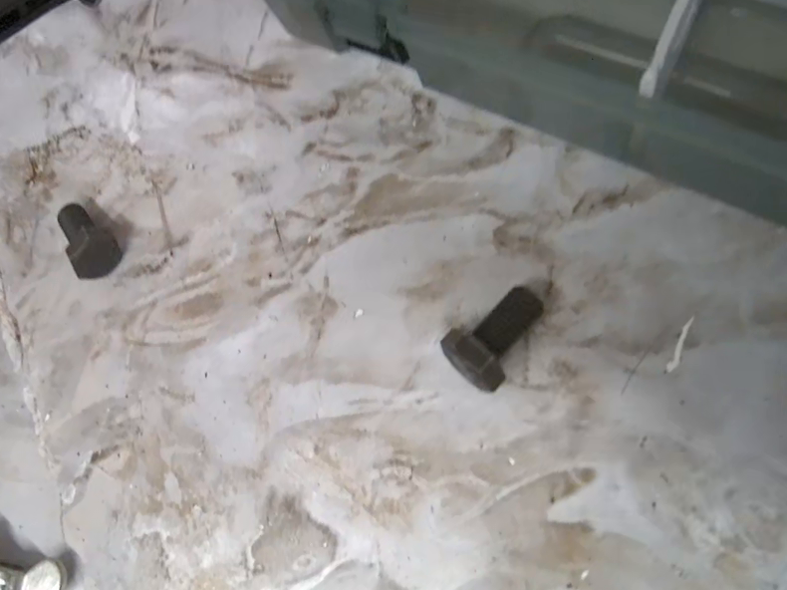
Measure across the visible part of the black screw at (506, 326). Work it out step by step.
Physical size ~ 3.7 cm
Edges: (461, 372), (537, 296)
Size in the image = sqrt((537 - 461)**2 + (372 - 296)**2) = 107 px
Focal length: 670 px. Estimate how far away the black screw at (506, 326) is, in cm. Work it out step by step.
Distance from the camera = focal length * physical size / size in the image = 670 * 3.7 / 107 = 23.2 cm
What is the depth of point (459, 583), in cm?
23.3
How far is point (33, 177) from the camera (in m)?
0.334
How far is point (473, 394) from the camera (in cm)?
24.1
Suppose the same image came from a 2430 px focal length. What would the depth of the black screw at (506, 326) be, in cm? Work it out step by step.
Distance from the camera = focal length * physical size / size in the image = 2430 * 3.7 / 107 = 84.0 cm
